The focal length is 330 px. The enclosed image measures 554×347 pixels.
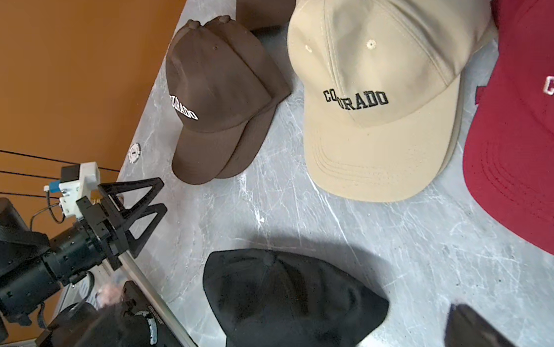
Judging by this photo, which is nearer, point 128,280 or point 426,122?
point 426,122

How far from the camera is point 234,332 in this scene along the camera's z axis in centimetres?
36.5

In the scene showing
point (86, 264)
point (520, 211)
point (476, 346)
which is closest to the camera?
point (476, 346)

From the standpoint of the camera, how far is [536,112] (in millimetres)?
253

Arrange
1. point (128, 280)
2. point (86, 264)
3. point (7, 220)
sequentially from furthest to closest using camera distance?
point (128, 280) > point (86, 264) > point (7, 220)

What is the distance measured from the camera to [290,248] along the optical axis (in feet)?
1.443

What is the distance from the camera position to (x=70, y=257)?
0.418 m

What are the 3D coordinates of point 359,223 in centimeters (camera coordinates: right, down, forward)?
(9.4, 5.1, 38.8)

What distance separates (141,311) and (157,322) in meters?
0.038

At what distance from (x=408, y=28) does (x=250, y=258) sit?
293mm

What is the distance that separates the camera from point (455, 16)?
28.4 centimetres

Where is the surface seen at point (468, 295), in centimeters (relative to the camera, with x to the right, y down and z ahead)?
(17.7, 10.2, 31.7)

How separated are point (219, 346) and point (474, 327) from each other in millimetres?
460

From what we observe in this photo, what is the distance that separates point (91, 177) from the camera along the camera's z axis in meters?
0.488

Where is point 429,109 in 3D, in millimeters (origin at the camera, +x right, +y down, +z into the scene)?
(155, -61, 331)

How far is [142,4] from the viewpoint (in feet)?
2.159

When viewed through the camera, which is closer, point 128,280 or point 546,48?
point 546,48

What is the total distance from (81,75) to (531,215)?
0.722 m

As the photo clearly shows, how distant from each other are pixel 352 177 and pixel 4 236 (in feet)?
1.222

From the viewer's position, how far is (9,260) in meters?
0.372

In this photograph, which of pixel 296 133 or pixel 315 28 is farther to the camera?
pixel 296 133

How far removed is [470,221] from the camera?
322 mm

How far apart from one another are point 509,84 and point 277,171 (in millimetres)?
286
